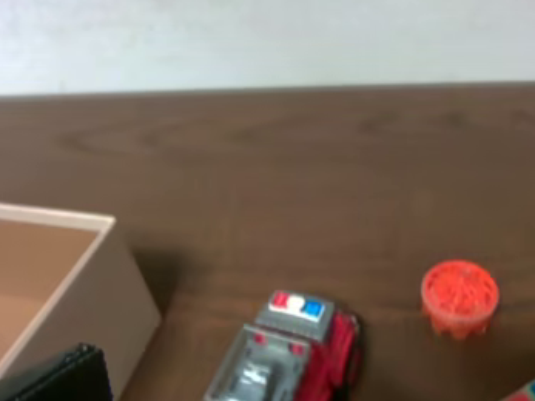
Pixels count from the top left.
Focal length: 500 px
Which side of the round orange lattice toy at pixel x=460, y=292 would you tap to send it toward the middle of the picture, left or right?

right

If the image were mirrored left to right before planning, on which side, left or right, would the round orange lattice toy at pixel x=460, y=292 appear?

left

